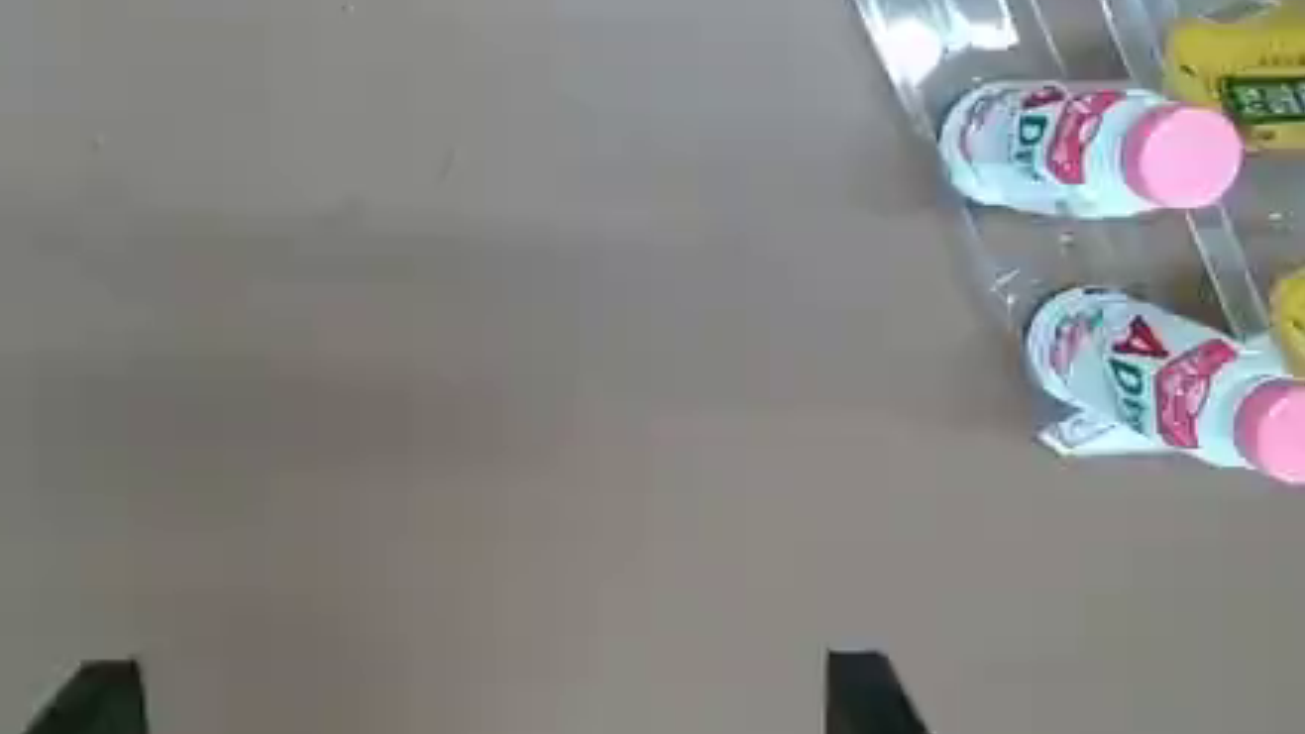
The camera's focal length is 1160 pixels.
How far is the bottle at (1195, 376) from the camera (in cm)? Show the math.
Real size ≈ 5.5 cm
Opposite edges: (1163, 448), (1215, 334)
Size in pixels = sqrt((1215 - 1163)^2 + (448 - 334)^2) = 125 px
Distance = focal length * real size / size in pixels = 1160 * 5.5 / 125 = 51.0 cm
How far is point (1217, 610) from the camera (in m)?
0.665
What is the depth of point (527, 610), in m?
0.663
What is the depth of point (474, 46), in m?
0.622
